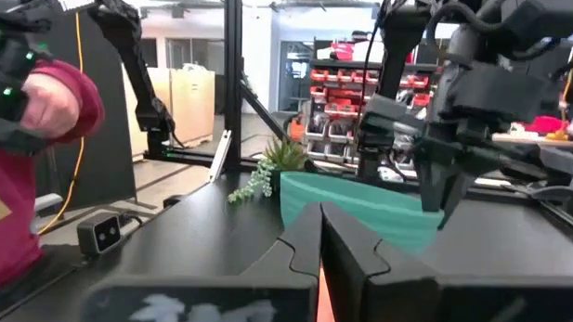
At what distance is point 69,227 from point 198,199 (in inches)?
83.52

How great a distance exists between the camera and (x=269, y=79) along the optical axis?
5.033 metres

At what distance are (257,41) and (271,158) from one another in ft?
15.599

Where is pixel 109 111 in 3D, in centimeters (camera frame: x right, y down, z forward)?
(-137.8, -38.2, 233.1)

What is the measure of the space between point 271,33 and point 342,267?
5313 millimetres

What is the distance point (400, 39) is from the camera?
543mm

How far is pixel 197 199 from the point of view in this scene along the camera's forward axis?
61.3cm

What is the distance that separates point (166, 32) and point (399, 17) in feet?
17.019

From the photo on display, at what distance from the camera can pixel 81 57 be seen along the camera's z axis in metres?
2.089

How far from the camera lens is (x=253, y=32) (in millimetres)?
4944

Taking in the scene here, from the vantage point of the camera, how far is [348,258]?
0.070 meters

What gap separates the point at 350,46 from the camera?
237.2 centimetres

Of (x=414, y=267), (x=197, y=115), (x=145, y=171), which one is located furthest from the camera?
(x=197, y=115)

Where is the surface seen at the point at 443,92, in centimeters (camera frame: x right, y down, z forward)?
(14.9, -6.5, 28.2)

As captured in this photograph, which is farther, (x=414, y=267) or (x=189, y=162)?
(x=189, y=162)

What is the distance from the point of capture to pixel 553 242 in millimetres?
501

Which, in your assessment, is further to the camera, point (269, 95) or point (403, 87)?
point (269, 95)

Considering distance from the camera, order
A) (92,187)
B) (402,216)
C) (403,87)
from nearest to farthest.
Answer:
(402,216), (403,87), (92,187)

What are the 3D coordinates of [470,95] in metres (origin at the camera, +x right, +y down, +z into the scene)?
(0.146, -0.052, 0.236)

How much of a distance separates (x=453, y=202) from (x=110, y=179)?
2.680m

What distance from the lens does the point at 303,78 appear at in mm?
4960

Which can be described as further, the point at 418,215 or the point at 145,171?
the point at 145,171

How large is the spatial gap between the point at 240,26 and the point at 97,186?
222.6cm
